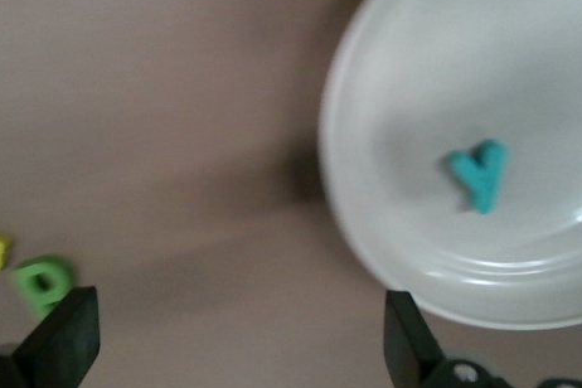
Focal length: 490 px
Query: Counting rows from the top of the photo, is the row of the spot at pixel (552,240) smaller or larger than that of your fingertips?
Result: smaller
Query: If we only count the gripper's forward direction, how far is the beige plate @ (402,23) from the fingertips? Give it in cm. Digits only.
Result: 4.8
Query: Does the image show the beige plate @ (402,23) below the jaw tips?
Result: no
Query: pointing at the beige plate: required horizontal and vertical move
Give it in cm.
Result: right: 6.3, up: 9.6
